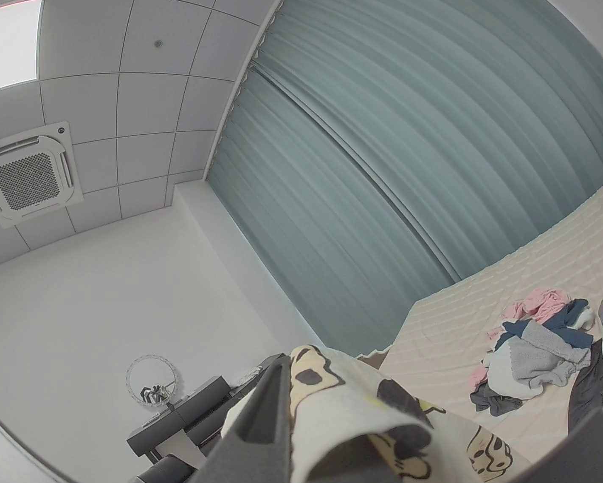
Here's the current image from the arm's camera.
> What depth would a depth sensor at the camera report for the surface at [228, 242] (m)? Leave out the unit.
2.51
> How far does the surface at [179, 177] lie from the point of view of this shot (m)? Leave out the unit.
2.50
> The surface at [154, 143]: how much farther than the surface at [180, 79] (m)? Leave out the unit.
0.36
